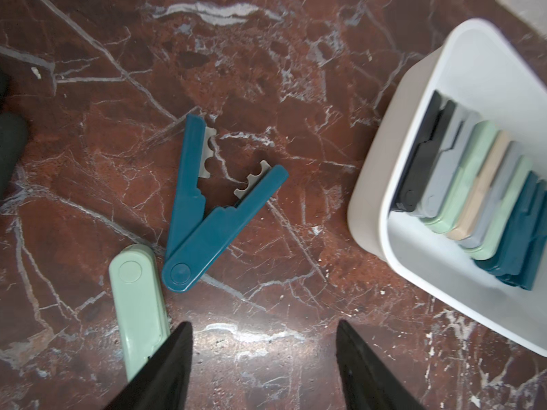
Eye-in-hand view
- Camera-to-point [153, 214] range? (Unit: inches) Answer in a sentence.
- Point [153, 214] sits about 8.0 inches away.
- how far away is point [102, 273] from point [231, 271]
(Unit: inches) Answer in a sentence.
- It comes to 4.4 inches.
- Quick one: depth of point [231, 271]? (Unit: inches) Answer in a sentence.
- It's about 9.1 inches away.
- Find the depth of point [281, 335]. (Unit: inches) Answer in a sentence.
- It's about 9.9 inches away.
